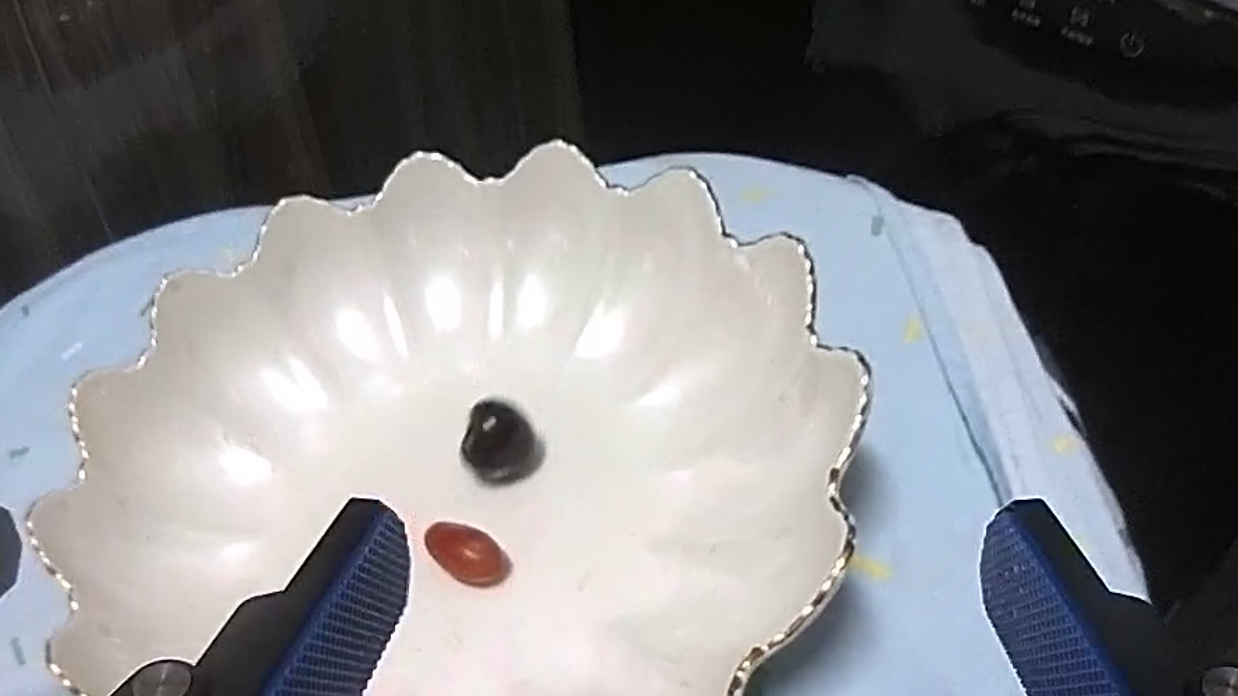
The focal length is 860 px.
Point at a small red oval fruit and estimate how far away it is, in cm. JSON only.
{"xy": [465, 551], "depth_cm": 26.6}
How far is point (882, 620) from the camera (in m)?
0.255
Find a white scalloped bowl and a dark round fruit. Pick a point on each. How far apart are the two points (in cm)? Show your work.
White scalloped bowl: at (239, 396), depth ≈ 32.1 cm
Dark round fruit: at (500, 440), depth ≈ 30.1 cm
Difference across the image ≈ 12.0 cm
Depth difference = 32.1 − 30.1 = 2.0 cm
Straight-line distance = √(difference across the image² + depth difference²) = √(12.0² + 2.0²) = 12.2 cm
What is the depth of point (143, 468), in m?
0.274
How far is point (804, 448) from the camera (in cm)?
26.3
